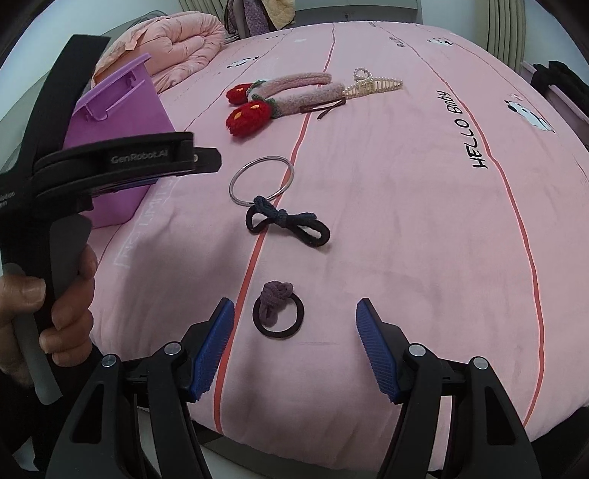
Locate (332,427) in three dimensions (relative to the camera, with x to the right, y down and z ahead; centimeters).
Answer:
(2.4, 11.7, 10.9)

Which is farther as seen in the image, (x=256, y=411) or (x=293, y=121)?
(x=293, y=121)

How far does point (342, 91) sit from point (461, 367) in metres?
0.36

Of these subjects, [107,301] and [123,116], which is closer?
[107,301]

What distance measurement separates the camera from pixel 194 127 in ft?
1.24

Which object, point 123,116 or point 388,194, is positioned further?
point 123,116

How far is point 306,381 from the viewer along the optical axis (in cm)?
12.9

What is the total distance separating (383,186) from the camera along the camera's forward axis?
0.20 m

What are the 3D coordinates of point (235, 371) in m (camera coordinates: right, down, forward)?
(-0.042, 0.093, 0.141)

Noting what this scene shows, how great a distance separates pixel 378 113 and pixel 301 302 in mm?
260

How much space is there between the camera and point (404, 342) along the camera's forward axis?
7.8cm

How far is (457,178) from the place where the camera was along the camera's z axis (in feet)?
0.60

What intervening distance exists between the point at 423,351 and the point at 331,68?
1.770 feet

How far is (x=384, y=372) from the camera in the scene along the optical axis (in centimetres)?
7.2

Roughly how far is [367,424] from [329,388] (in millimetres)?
36

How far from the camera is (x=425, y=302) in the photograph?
13.6cm

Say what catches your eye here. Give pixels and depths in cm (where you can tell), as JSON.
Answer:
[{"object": "mauve knot", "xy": [274, 307], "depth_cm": 15.4}, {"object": "dark blue bow hair tie", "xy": [287, 222]}]

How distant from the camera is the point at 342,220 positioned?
0.615 feet
